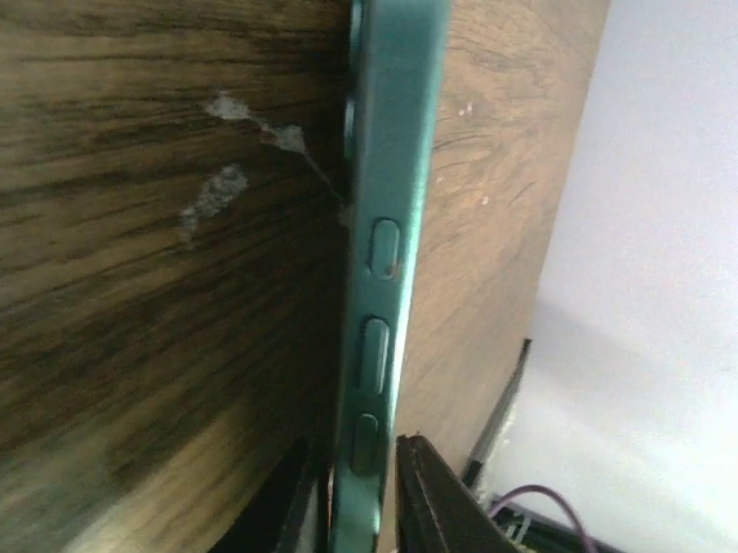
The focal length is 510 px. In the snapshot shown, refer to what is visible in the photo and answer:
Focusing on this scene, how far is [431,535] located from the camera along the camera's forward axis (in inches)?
2.38

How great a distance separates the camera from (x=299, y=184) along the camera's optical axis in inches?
4.06

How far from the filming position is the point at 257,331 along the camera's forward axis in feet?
0.340

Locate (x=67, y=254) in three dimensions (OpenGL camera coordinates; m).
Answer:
(-0.038, 0.003, -0.062)

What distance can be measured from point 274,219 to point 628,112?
49.8 cm

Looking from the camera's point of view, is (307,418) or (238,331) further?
(307,418)

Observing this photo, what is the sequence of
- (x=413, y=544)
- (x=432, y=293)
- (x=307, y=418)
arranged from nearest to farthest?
(x=413, y=544) → (x=307, y=418) → (x=432, y=293)

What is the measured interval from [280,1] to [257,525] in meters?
0.079

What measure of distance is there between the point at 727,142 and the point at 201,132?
0.534m

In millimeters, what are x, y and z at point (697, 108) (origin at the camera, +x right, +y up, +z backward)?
(300, 153, -466)

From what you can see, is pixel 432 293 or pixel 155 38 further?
pixel 432 293

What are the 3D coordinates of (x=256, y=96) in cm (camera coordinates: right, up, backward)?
(-1.9, 3.0, -8.4)

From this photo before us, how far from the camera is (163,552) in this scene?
9.6 centimetres

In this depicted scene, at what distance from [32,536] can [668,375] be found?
63.5 centimetres

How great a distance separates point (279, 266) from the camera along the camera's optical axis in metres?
0.104

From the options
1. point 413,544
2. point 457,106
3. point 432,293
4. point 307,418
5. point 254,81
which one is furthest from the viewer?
point 432,293

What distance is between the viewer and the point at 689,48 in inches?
17.80

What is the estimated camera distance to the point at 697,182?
486 mm

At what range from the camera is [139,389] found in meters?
0.079

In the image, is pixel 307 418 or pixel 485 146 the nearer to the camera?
pixel 307 418

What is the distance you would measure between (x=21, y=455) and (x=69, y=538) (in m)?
0.020

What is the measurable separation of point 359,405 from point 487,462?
482 mm

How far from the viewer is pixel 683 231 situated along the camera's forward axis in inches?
19.96
